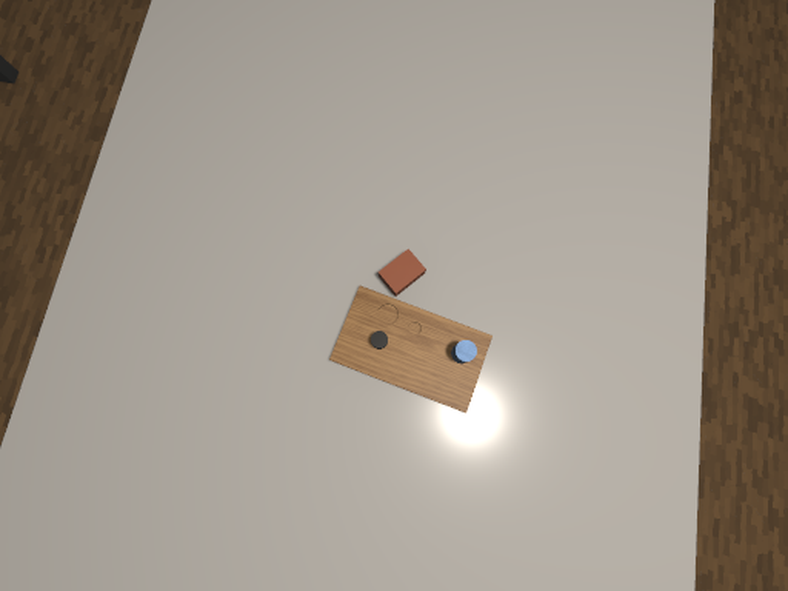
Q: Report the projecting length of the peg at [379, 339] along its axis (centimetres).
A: Around 1.6 cm
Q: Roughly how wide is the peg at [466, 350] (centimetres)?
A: Around 2.8 cm
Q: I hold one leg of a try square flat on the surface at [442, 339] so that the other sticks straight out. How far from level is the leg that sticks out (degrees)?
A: Around 90 degrees
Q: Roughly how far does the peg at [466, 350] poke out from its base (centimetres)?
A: Around 3.9 cm
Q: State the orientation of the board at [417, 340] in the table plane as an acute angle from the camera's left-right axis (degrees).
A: Around 21 degrees
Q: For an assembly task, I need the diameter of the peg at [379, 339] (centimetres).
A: Around 2.4 cm
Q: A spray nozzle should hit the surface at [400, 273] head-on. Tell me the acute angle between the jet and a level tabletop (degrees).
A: Around 90 degrees
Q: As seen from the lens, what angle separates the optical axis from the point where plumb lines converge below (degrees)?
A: Around 12 degrees
